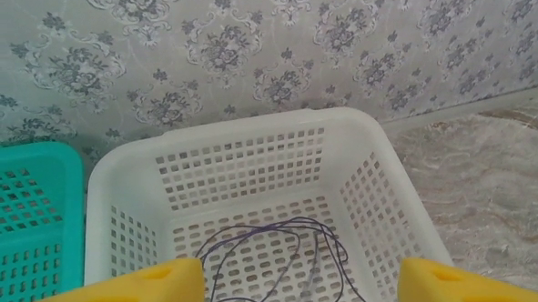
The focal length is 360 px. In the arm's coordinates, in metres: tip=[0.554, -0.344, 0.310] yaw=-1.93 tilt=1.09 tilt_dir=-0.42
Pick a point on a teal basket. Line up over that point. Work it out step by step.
Teal basket: at (41, 174)
Spot straight below the gripper: below the image
Error right in the image ≈ -0.205 m
Error up in the image ≈ 0.134 m
Image right, in the arm's axes = (cos(yaw), sin(yaw)) = (cos(-1.93), sin(-1.93)) = (-0.352, -0.936)
Image up, in the arm's axes = (-sin(yaw), cos(yaw)) = (0.936, -0.352)
Move = error right × image right + error up × image up = -0.205 × (-0.352, -0.936) + 0.134 × (0.936, -0.352) = (0.198, 0.145) m
New position = tip + move = (0.554, -0.344) + (0.198, 0.145) = (0.752, -0.199) m
Distance to move = √(0.198² + 0.145²) = 0.245 m
Lined up to begin with (within 0.02 m)? 0.245 ≥ 0.02, so no
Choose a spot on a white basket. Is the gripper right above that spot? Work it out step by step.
White basket: at (167, 190)
Spot straight below the gripper: below the image
Error right in the image ≈ -0.106 m
Error up in the image ≈ 0.146 m
Image right, in the arm's axes = (cos(yaw), sin(yaw)) = (cos(-1.93), sin(-1.93)) = (-0.352, -0.936)
Image up, in the arm's axes = (-sin(yaw), cos(yaw)) = (0.936, -0.352)
Move = error right × image right + error up × image up = -0.106 × (-0.352, -0.936) + 0.146 × (0.936, -0.352) = (0.174, 0.048) m
New position = tip + move = (0.554, -0.344) + (0.174, 0.048) = (0.728, -0.296) m
Distance to move = √(0.174² + 0.048²) = 0.180 m
Lined up (within 0.02 m)? 0.180 ≥ 0.02, so no
